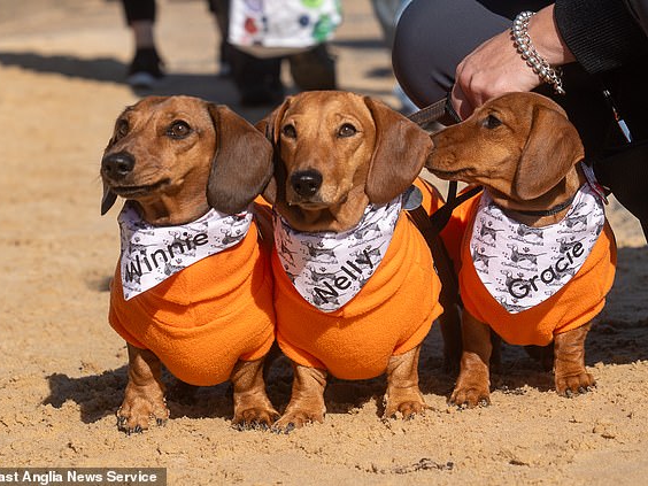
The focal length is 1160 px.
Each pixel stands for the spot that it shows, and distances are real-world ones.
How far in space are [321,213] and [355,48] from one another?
11149mm

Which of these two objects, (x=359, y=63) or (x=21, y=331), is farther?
(x=359, y=63)

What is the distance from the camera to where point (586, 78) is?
410cm

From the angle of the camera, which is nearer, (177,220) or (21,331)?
(177,220)

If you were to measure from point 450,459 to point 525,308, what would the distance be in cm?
68

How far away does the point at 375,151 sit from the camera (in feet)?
12.2

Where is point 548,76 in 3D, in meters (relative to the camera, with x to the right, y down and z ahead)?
(0.73, -0.54, 3.76)

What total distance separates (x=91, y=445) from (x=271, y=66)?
673 cm

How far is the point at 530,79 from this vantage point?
380 cm

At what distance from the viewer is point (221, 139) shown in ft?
12.2

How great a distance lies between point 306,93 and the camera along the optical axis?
3790 mm

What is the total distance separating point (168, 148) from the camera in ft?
12.2

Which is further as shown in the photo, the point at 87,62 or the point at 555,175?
the point at 87,62

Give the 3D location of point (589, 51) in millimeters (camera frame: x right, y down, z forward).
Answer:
(831, -600, 3626)

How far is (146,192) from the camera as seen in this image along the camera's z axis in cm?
360

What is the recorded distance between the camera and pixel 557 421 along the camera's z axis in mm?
3604

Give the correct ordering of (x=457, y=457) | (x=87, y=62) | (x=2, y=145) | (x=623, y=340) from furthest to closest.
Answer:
1. (x=87, y=62)
2. (x=2, y=145)
3. (x=623, y=340)
4. (x=457, y=457)

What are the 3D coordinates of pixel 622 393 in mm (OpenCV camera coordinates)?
(972, 491, 3781)

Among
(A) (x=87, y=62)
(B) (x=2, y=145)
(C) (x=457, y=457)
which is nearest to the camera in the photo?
(C) (x=457, y=457)

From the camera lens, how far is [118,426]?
3.73 metres

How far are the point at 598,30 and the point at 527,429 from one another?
1.25m

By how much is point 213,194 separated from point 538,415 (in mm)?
1241

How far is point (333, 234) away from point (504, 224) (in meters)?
0.57
